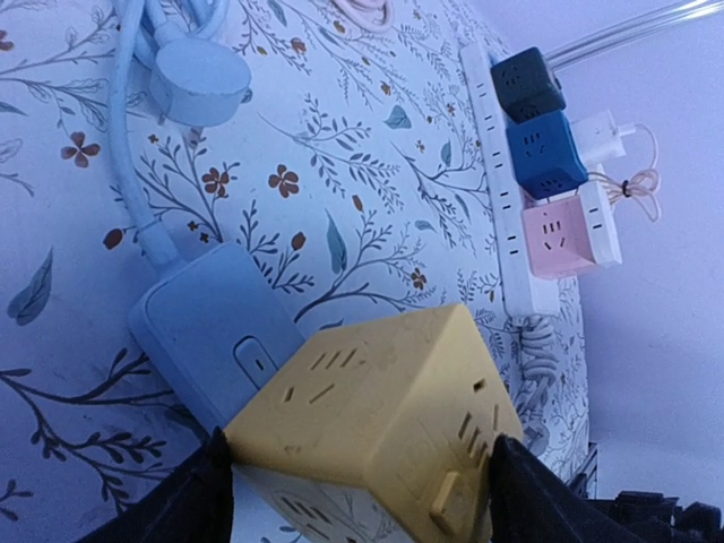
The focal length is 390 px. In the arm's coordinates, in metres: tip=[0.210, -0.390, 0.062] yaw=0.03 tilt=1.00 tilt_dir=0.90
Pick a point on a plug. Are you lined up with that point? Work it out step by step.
Plug: at (212, 327)
Spot straight below the gripper: (360, 461)
Offset right in the image: about -0.026 m
Offset up in the image: about 0.037 m
Image right, in the arm's axes = (cos(yaw), sin(yaw)) = (cos(0.03), sin(0.03)) = (1.000, 0.030)
Image up, in the arm's axes = (-sin(yaw), cos(yaw)) = (-0.030, 1.000)
Move = offset right * image right + offset up * image up = -0.026 * (1.000, 0.030) + 0.037 * (-0.030, 1.000) = (-0.027, 0.036) m
Goal = tip + move = (0.210, -0.390) + (-0.027, 0.036) = (0.183, -0.354) m
Length of the move = sqrt((-0.027)^2 + 0.036^2) = 0.045 m
Lined up (within 0.02 m)? 0.045 >= 0.02, so no
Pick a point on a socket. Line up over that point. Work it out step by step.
Socket: at (528, 294)
Spot straight below the gripper: (360, 461)
Offset right in the image: about 0.238 m
Offset up in the image: about 0.080 m
Image right, in the arm's axes = (cos(yaw), sin(yaw)) = (cos(0.03), sin(0.03)) = (1.000, 0.030)
Image up, in the arm's axes = (-sin(yaw), cos(yaw)) = (-0.030, 1.000)
Move = offset right * image right + offset up * image up = 0.238 * (1.000, 0.030) + 0.080 * (-0.030, 1.000) = (0.236, 0.087) m
Goal = tip + move = (0.210, -0.390) + (0.236, 0.087) = (0.446, -0.303) m
Length of the move = sqrt(0.236^2 + 0.087^2) = 0.252 m
Lined up before the move (within 0.02 m)? 0.252 >= 0.02, so no
